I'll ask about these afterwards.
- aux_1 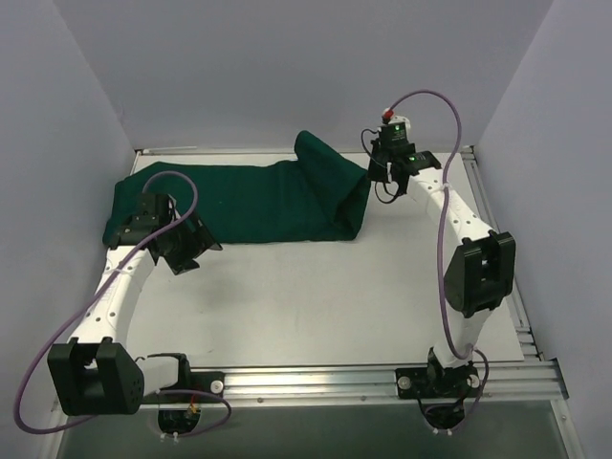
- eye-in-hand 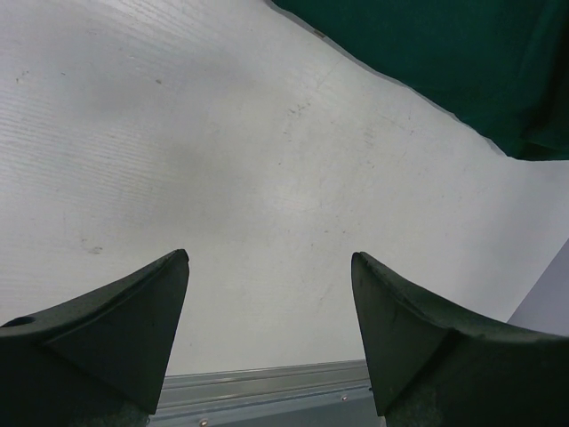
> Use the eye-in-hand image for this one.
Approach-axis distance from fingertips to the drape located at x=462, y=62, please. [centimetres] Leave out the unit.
19.5
